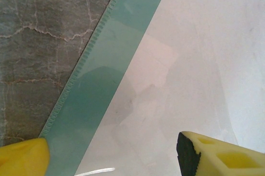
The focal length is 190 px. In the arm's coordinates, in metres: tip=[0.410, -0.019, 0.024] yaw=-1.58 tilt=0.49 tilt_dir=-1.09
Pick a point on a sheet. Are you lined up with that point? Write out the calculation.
Sheet: pixel (197, 42)
Spot straight below the gripper: (102, 130)
Offset right in the picture ≈ 0.065 m
Offset up in the picture ≈ 0.046 m
Picture right, in the arm's axes = (cos(yaw), sin(yaw)) = (cos(-1.58), sin(-1.58)) = (-0.009, -1.000)
Picture up, in the arm's axes = (-sin(yaw), cos(yaw)) = (1.000, -0.009)
Move = offset right × picture right + offset up × picture up = 0.065 × (-0.009, -1.000) + 0.046 × (1.000, -0.009) = (0.045, -0.065) m
New position = tip + move = (0.410, -0.019) + (0.045, -0.065) = (0.455, -0.084) m
Distance to move = √(0.045² + (-0.065)²) = 0.079 m
Lined up (within 0.02 m)? 0.079 ≥ 0.02, so no
